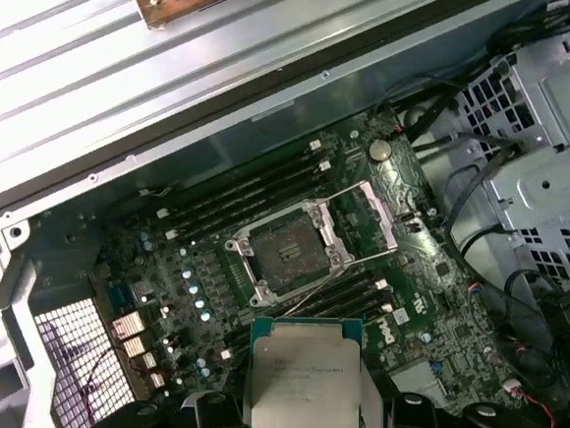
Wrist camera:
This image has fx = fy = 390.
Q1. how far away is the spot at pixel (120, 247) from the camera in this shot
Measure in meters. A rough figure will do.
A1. 0.35

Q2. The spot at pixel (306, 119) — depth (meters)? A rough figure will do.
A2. 0.31

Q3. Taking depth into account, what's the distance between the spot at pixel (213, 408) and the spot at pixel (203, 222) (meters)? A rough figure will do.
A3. 0.26

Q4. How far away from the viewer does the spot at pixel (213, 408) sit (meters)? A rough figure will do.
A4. 0.10

